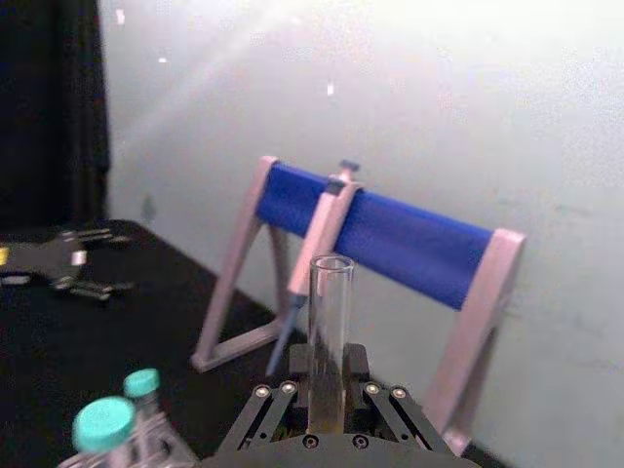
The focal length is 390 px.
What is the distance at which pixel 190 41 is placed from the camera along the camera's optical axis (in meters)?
0.689

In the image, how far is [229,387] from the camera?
47.2cm

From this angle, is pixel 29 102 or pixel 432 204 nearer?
pixel 432 204

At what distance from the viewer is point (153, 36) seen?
763mm

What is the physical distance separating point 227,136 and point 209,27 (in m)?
0.187

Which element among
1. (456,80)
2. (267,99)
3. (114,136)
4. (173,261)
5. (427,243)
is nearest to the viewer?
(427,243)

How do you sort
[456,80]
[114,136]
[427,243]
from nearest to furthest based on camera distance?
[427,243] → [456,80] → [114,136]

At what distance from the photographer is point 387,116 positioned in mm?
462

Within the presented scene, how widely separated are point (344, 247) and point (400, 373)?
0.750 feet

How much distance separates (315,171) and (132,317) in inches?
13.75

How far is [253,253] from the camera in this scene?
66.5 centimetres

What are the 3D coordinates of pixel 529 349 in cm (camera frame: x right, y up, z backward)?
(22.7, -11.9, -39.3)

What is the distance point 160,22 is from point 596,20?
71.6cm

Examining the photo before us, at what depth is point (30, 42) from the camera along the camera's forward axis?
82.6cm

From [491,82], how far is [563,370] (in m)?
0.295

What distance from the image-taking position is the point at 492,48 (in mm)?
376

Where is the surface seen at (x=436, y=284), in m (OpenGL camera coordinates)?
(0.105, -0.042, -0.319)

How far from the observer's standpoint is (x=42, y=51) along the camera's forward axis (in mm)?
846

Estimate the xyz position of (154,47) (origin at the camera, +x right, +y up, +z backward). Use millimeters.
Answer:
(-313, 377, -767)

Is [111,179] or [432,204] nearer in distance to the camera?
[432,204]

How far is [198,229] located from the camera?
769 millimetres

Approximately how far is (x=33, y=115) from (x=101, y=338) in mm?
649

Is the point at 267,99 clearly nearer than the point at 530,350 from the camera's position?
No
